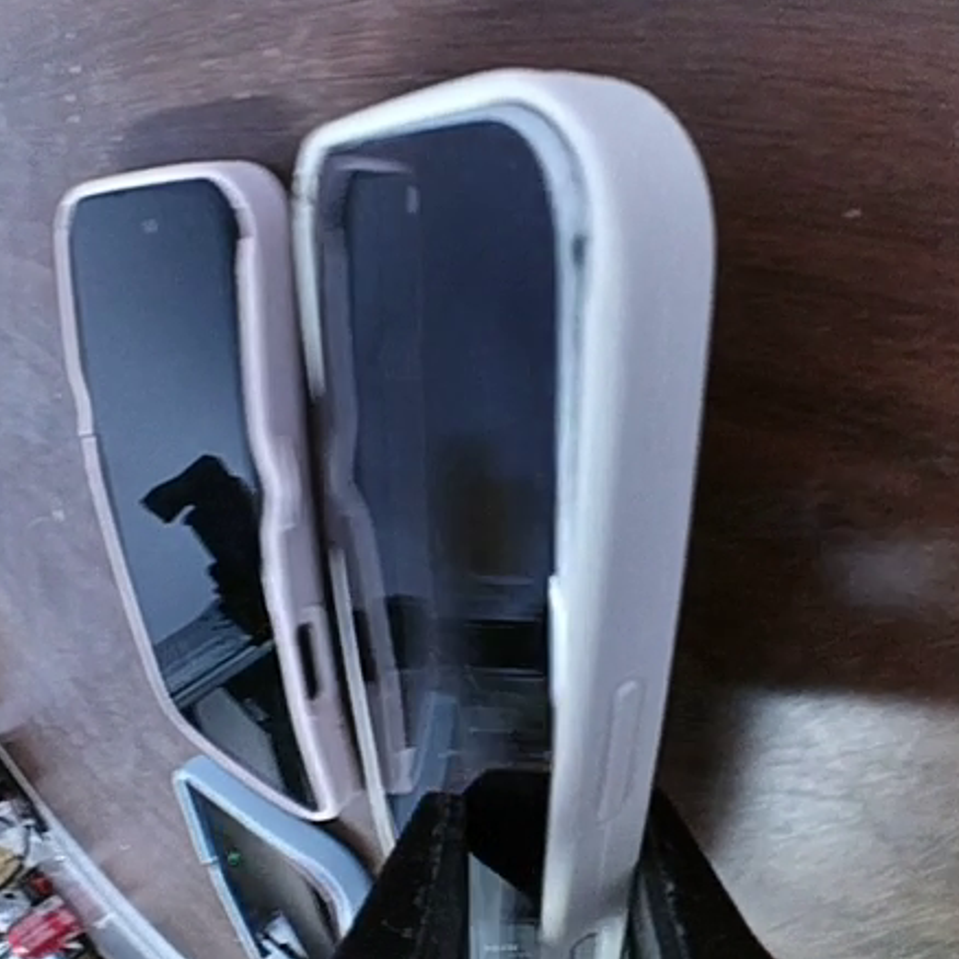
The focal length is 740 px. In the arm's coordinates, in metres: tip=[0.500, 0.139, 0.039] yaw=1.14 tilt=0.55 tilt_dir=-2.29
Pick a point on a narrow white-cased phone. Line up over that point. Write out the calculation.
Narrow white-cased phone: pixel (176, 272)
Where the gripper would land: (557, 828)
Gap right in the picture ≈ -0.086 m
Gap up in the picture ≈ 0.074 m
Picture right, in the arm's axes = (cos(yaw), sin(yaw)) = (cos(1.14), sin(1.14)) = (0.418, 0.909)
Picture up, in the arm's axes = (-sin(yaw), cos(yaw)) = (-0.909, 0.418)
Move = gap right * picture right + gap up * picture up = -0.086 * (0.418, 0.909) + 0.074 * (-0.909, 0.418) = (-0.103, -0.047) m
New position = tip + move = (0.500, 0.139) + (-0.103, -0.047) = (0.397, 0.092) m
Length of the move = sqrt((-0.103)^2 + (-0.047)^2) = 0.113 m
Lined up already (within 0.02 m)? 0.113 >= 0.02, so no
